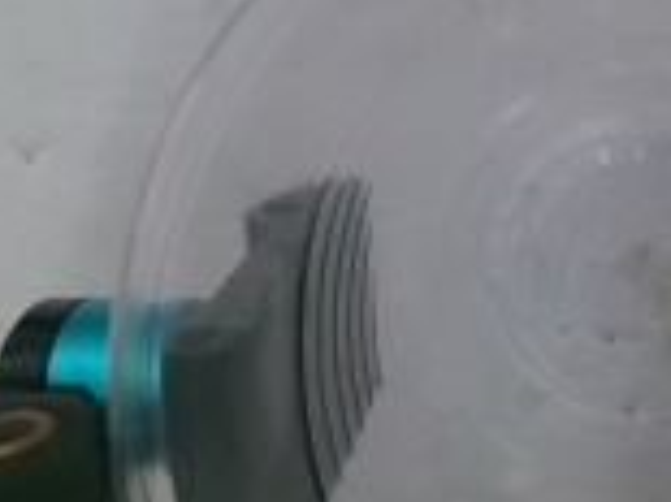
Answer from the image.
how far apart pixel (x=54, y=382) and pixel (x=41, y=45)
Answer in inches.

4.0 in

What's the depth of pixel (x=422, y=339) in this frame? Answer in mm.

150 mm

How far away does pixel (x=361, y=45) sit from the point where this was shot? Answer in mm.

151 mm

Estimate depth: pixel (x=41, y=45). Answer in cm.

17.0 cm

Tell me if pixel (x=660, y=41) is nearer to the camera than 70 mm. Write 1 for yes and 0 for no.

0

